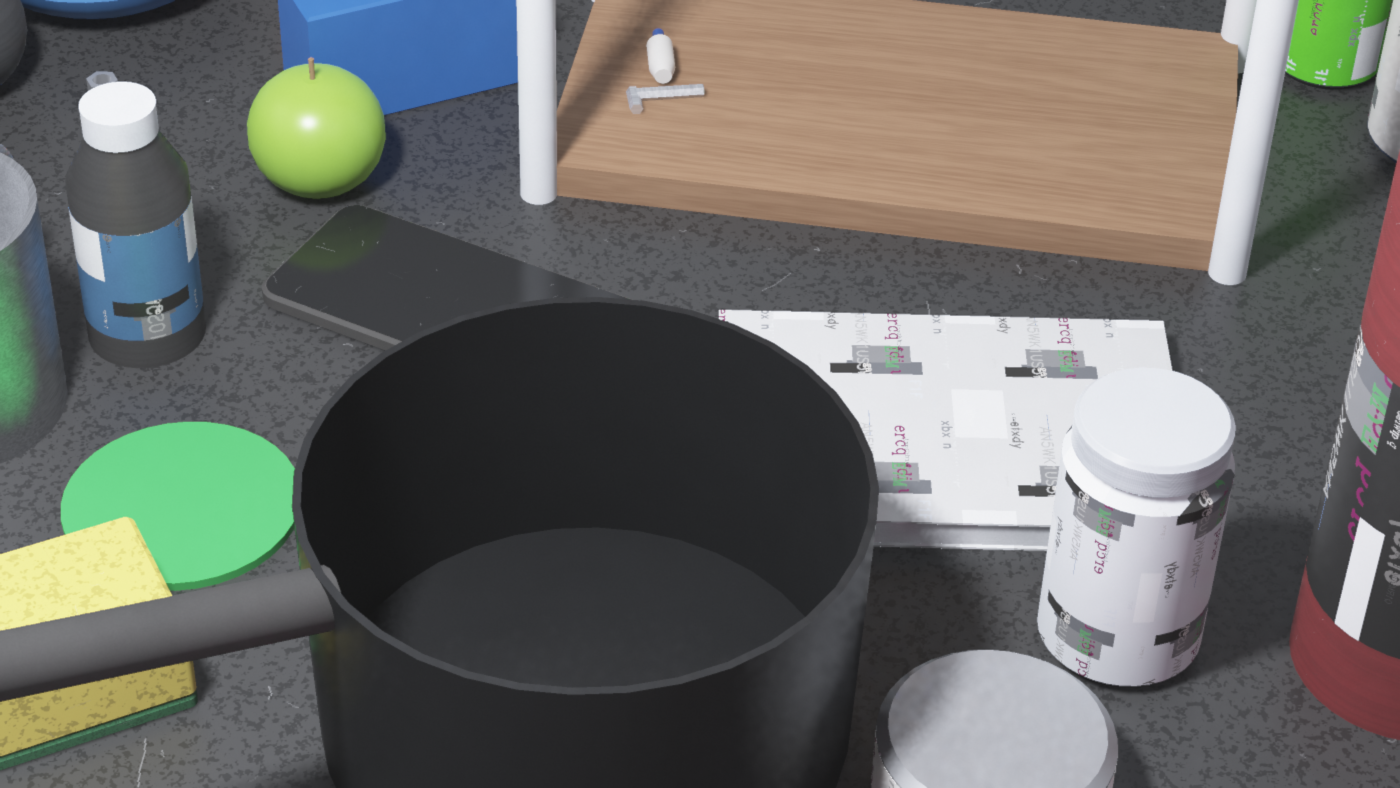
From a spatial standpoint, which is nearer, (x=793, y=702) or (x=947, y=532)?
(x=793, y=702)

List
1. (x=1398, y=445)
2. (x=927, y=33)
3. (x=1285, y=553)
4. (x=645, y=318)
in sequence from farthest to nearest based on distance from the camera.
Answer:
(x=927, y=33), (x=1285, y=553), (x=645, y=318), (x=1398, y=445)

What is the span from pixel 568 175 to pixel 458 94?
0.305 ft

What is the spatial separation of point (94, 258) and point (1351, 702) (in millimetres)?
524

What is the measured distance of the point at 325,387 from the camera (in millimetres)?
1180

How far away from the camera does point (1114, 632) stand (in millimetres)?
1037

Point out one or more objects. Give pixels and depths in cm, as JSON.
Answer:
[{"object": "pot", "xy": [551, 562], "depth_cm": 109.9}, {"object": "coaster", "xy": [189, 498], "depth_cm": 112.1}]

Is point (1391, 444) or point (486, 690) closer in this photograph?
point (486, 690)

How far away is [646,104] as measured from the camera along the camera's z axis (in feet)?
4.305

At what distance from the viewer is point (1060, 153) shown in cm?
129.1

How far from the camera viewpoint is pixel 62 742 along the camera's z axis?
102.2 cm

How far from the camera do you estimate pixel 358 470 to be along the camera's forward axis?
40.55 inches

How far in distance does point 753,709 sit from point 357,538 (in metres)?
0.192

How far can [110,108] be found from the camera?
1.126m

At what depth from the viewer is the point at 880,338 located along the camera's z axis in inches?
46.92

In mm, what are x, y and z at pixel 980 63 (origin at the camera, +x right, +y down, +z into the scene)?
(133, -156, 1345)

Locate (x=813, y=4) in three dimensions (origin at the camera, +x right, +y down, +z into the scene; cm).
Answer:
(5.5, -18.9, 138.0)

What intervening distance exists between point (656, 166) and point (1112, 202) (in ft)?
0.669
